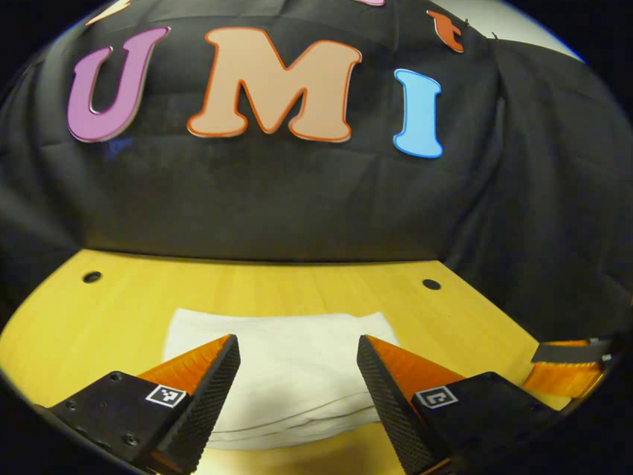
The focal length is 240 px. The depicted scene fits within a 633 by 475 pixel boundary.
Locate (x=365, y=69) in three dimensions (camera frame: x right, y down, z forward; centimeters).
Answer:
(11.5, -41.7, 39.0)

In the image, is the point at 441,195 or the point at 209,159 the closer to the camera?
the point at 209,159

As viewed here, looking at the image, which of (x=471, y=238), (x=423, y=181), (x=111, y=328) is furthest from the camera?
(x=471, y=238)

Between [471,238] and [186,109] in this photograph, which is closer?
[186,109]

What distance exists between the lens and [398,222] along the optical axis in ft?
1.98

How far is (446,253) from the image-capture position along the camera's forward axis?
731 mm

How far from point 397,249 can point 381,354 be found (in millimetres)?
578

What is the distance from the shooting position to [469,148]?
54.7 centimetres

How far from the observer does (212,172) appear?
0.44 m

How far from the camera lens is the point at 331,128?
0.45 m

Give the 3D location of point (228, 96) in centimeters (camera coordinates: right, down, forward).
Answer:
(-16.4, -31.0, 35.9)

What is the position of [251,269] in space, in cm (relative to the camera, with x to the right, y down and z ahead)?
(-16.6, 9.4, 58.9)

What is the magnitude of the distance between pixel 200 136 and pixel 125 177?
20.0 cm

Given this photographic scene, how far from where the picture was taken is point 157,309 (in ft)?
1.30

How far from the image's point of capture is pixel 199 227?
504 millimetres

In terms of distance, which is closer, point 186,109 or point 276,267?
point 186,109

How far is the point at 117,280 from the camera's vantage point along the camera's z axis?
433mm

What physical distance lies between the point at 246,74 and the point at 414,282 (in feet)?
2.30

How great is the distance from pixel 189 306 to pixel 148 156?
0.37 m

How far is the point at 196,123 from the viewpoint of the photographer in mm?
366

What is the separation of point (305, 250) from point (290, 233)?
7.3 cm

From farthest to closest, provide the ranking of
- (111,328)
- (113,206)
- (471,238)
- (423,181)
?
(471,238) → (423,181) → (113,206) → (111,328)

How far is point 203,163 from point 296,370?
462 mm
